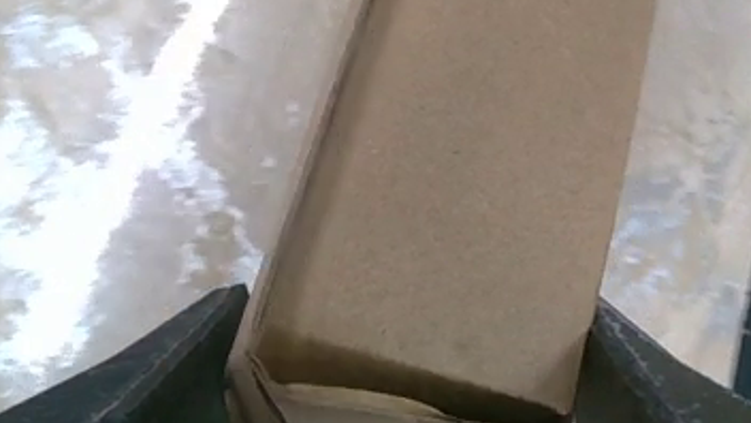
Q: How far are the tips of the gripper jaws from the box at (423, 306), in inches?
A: Approximately 1.1 in.
